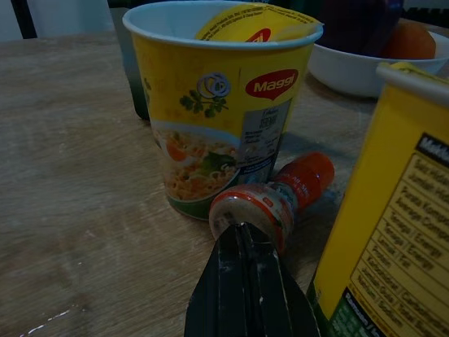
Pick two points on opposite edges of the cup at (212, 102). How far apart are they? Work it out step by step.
Physical size ≈ 8.0 cm
Edges: (149, 118), (301, 80)
Size in pixels = sqrt((301 - 149)^2 + (118 - 80)^2) = 157 px
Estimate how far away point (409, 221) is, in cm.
6.7
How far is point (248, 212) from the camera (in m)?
0.159
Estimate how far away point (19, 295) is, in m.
0.161
